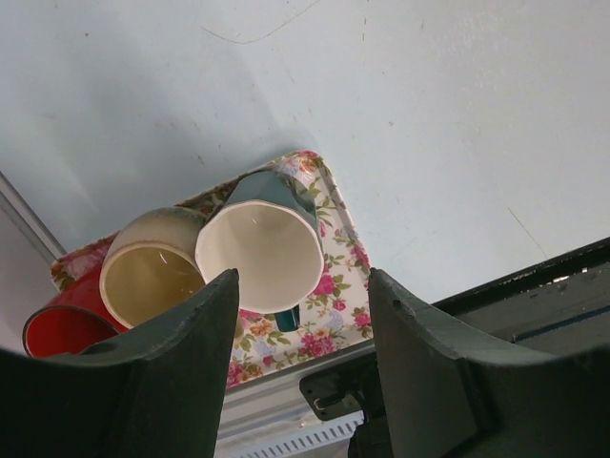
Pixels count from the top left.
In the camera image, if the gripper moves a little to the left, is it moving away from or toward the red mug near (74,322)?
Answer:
toward
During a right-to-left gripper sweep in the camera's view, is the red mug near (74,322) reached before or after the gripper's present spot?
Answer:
after
